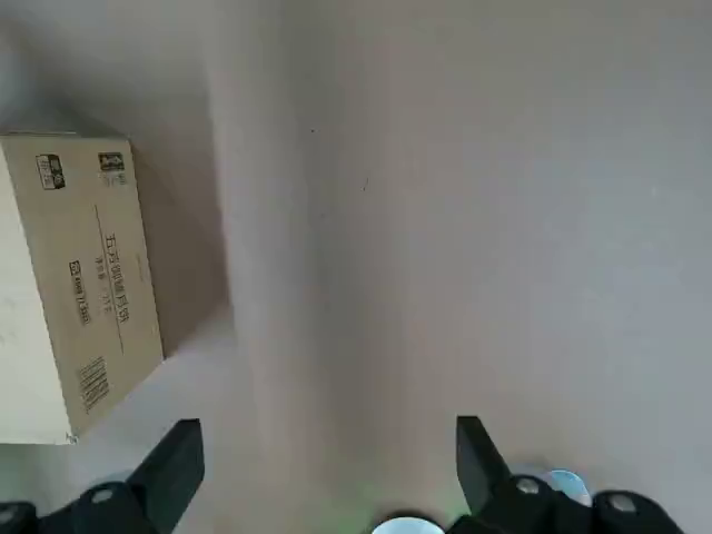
> Of point 554,497 and point 197,224, is the latter farther from the camera? Yes or no?
yes
> I'd like the distance from the camera to point 96,384.
53.0 centimetres
> Please compare point 498,363 and point 457,104 and say which is nearer to the camera.
point 457,104
> Looking at this photo, what's the depth of point 56,35?
56.6 centimetres
> Depth estimate for point 141,361, please.
62.7 centimetres
